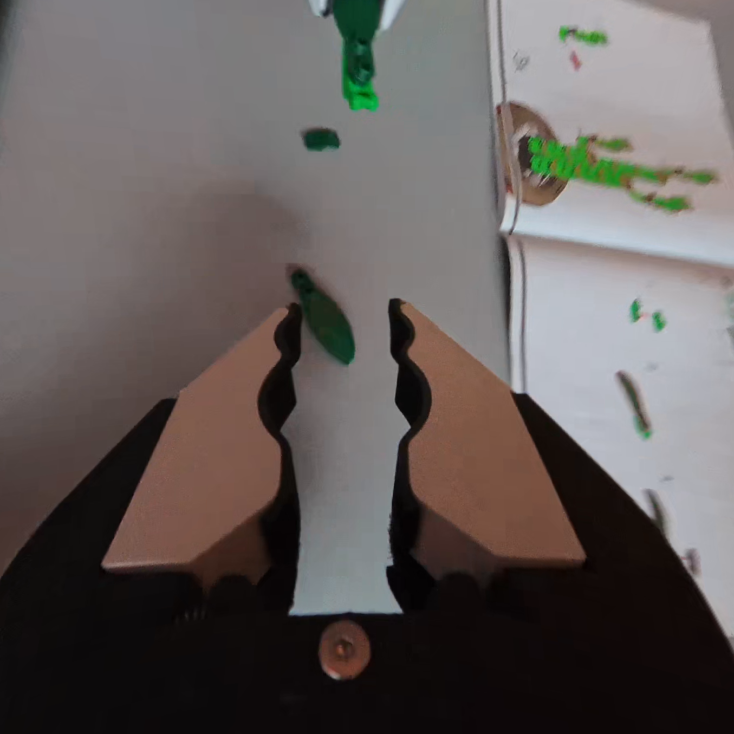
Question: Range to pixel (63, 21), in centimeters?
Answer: Estimated at 18.6 cm.

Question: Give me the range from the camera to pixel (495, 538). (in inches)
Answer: Depth: 2.7 in.

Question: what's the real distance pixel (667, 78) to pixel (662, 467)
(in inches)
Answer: Looks like 10.2 in.

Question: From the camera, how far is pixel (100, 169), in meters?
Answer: 0.179 m, roughly.

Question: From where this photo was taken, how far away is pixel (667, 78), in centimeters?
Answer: Pixel (667, 78) sits about 29.1 cm away.

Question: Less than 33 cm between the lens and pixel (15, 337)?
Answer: Yes

